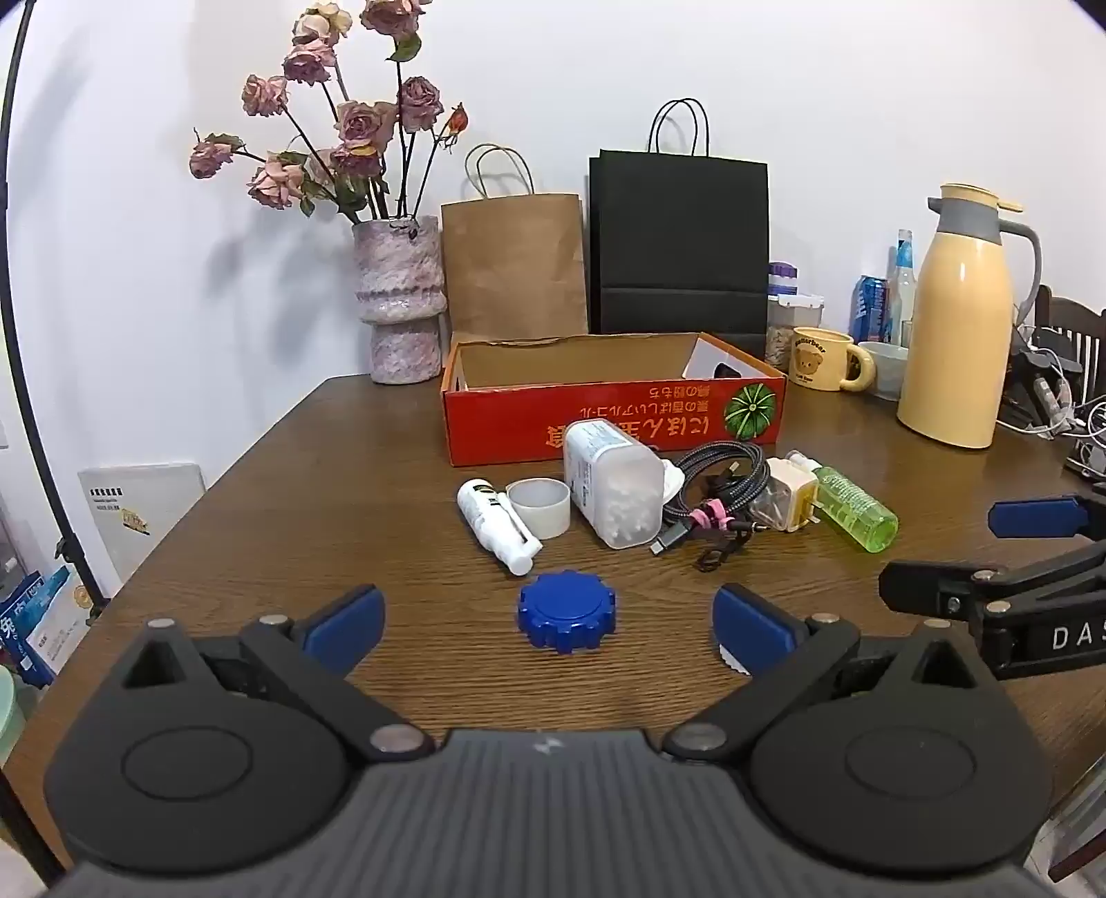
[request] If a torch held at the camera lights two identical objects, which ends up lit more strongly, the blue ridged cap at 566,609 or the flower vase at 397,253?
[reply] The blue ridged cap.
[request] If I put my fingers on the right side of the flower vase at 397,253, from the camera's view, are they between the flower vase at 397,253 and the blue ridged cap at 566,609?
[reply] Yes.
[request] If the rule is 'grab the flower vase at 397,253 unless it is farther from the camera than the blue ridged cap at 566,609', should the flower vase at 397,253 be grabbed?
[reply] No.
